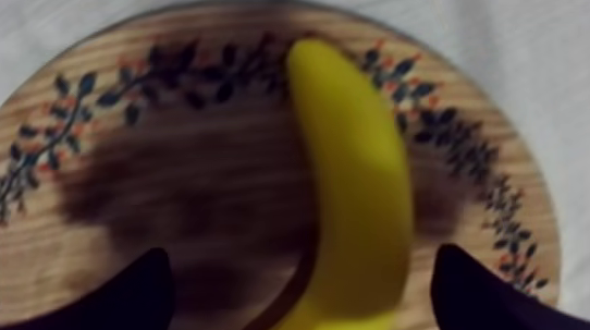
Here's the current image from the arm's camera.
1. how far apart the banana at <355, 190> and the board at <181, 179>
I get 6.4 cm.
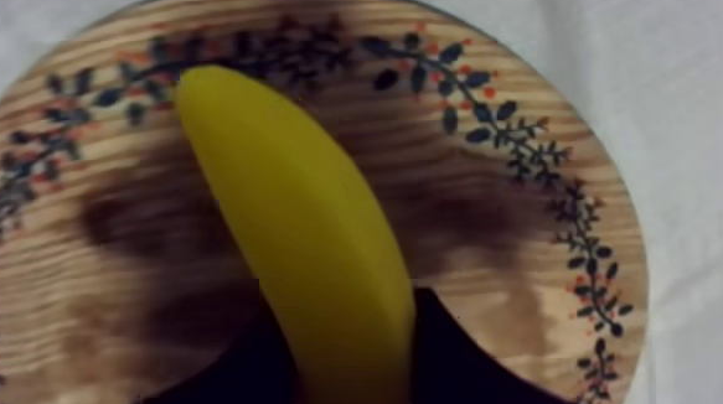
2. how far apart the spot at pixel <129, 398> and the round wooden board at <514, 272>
I get 15.8 cm.
